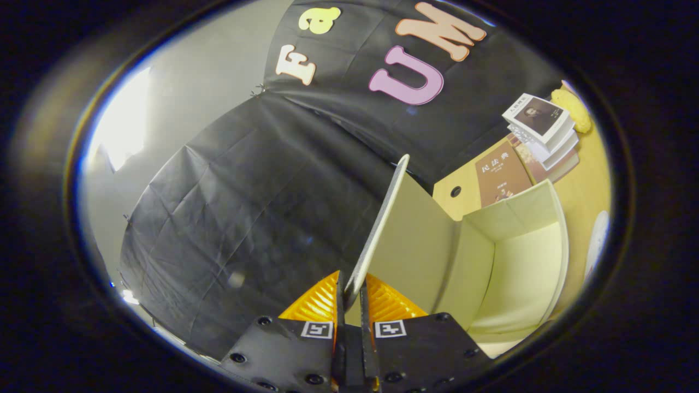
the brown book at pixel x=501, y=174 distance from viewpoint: 390 mm.
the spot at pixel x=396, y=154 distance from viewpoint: 991 mm.
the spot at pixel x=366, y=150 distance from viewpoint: 960 mm.
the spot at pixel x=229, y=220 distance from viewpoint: 622 mm.
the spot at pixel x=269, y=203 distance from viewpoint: 710 mm.
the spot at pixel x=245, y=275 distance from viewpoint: 553 mm.
